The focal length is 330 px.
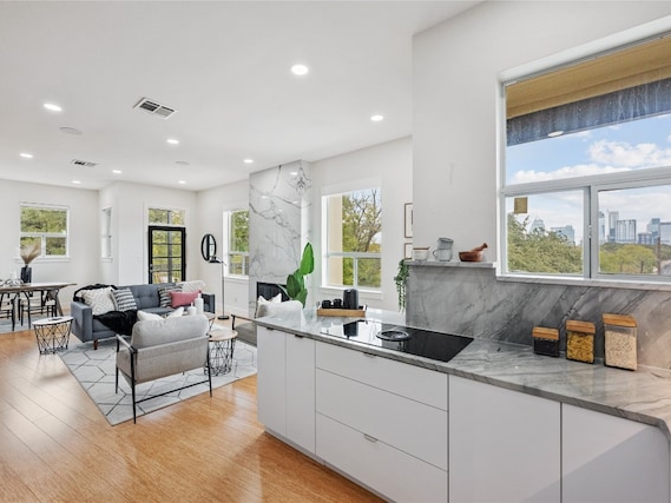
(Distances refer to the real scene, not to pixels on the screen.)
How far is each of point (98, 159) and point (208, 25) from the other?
14.3ft

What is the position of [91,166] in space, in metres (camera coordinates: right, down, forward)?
(-4.35, -1.51, 5.73)

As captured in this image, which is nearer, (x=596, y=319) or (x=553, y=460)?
(x=553, y=460)

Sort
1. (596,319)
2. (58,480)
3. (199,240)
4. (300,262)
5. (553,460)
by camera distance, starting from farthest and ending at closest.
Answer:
(199,240)
(300,262)
(58,480)
(596,319)
(553,460)

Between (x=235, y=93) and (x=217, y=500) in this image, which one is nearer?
(x=217, y=500)

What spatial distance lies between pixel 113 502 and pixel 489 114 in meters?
3.13

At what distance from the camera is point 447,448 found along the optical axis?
1.57m

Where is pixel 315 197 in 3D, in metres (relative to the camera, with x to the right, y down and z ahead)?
(-0.35, -0.93, 5.65)

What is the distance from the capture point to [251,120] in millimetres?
3807

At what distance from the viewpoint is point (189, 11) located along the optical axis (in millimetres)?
2048

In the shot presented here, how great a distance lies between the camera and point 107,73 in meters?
2.72

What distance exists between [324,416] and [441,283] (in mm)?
1125

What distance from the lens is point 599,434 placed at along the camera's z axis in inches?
47.8

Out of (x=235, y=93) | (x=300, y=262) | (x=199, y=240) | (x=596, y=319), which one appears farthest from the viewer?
(x=199, y=240)

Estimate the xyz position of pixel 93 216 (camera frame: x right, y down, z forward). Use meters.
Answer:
(-5.95, -0.87, 7.92)

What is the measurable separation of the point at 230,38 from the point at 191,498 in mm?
2989

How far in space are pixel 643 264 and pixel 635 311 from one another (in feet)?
0.86

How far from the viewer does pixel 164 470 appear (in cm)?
212

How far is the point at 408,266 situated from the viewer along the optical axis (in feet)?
7.51

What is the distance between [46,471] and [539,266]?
333 cm

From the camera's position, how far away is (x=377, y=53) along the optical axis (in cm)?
256

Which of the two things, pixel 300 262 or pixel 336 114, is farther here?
pixel 300 262

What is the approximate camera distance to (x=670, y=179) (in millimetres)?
1584
